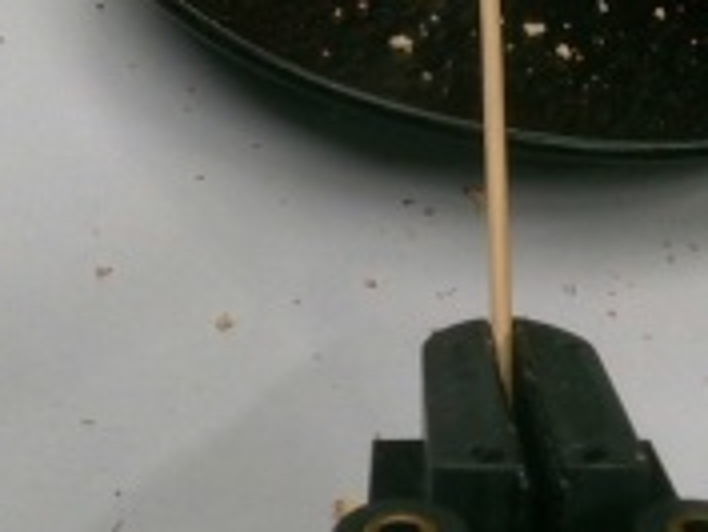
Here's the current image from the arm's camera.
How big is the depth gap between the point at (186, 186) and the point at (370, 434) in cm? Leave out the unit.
3
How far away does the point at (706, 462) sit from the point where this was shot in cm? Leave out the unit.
14
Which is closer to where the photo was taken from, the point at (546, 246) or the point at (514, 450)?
point at (514, 450)
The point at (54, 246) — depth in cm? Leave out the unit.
16
